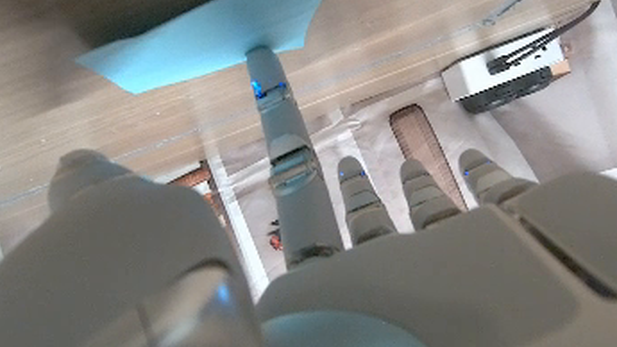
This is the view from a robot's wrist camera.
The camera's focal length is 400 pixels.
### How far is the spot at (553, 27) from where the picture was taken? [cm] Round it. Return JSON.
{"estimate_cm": 52}

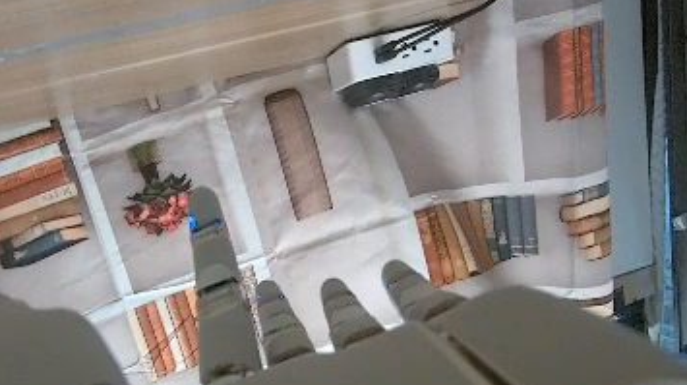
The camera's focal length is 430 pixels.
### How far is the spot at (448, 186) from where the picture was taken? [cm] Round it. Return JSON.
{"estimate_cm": 71}

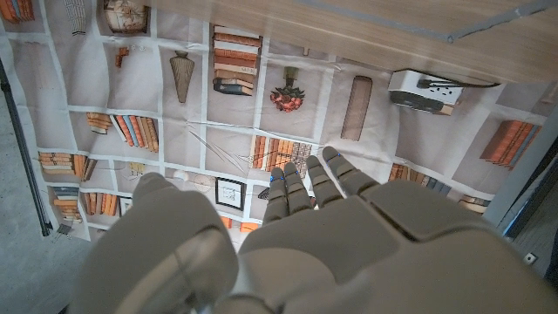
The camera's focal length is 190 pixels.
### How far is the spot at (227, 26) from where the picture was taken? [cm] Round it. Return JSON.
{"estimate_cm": 53}

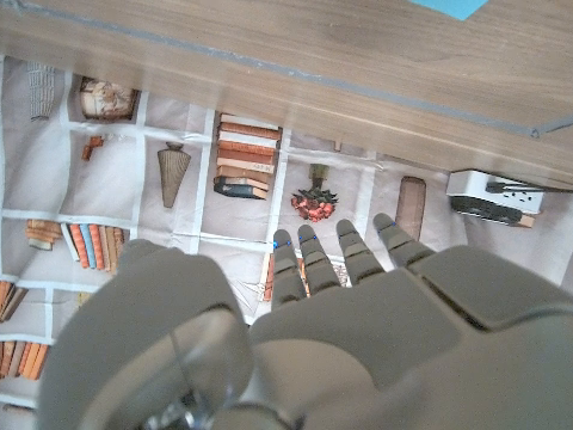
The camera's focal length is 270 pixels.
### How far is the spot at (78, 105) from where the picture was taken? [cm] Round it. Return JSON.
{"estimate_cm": 62}

